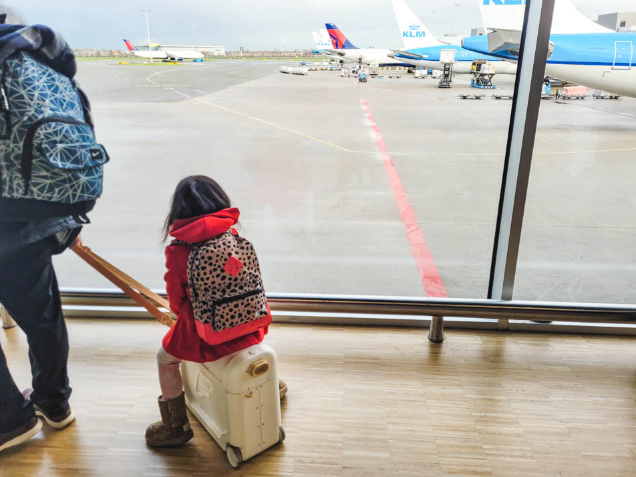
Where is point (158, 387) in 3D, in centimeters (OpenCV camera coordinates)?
(-79, 74, 213)

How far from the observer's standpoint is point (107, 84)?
3.25 meters

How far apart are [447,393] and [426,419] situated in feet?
0.77

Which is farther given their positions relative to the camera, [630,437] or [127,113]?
[127,113]

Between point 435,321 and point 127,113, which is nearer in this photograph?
point 435,321

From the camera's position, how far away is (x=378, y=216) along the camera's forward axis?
148 inches

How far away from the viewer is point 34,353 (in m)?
1.73

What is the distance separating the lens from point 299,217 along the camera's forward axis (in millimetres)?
3616

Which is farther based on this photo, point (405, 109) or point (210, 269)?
point (405, 109)

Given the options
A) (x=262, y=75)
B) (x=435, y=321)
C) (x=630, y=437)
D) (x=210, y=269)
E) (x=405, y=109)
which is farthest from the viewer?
(x=405, y=109)

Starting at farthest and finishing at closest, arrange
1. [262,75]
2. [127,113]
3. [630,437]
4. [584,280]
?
[262,75]
[127,113]
[584,280]
[630,437]

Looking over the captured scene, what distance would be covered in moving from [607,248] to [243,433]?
10.5ft

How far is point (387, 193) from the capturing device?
161 inches

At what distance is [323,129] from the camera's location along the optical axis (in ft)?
15.7

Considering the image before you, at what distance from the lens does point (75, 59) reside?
155cm

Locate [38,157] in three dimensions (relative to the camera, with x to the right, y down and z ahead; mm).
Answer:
(-906, -263, 1396)

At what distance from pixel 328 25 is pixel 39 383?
101 inches

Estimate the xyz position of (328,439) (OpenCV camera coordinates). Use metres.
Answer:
(0.04, 0.85, 1.80)

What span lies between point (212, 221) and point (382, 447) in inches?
45.5

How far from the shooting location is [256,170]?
3989mm

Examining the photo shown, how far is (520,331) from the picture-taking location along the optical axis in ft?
8.69

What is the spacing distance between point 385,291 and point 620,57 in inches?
128

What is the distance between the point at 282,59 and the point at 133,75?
4.88 feet
